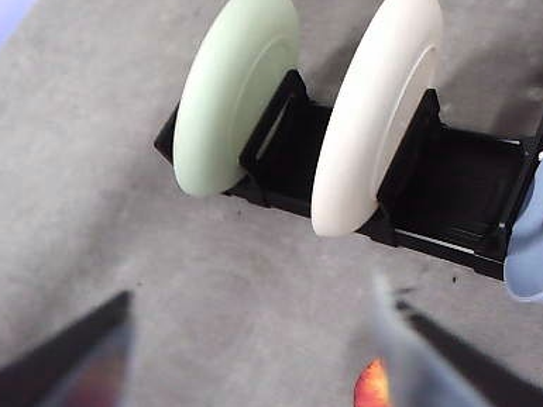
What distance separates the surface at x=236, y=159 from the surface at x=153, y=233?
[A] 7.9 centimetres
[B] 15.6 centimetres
B
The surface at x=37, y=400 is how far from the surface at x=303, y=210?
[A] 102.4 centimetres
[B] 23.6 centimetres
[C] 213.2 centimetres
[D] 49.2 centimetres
D
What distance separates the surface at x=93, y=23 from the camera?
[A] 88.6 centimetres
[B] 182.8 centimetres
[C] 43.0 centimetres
A
